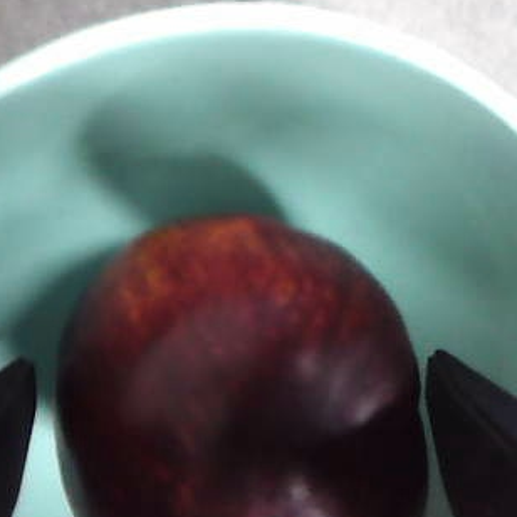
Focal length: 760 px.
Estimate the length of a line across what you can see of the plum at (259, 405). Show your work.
Real size ≈ 5.2 cm
Edge pixels: (59, 405), (417, 405)
Size in pixels = 417 − 59 = 358 px
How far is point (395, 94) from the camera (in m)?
0.112
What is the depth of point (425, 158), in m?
0.128
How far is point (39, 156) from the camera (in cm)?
12.1
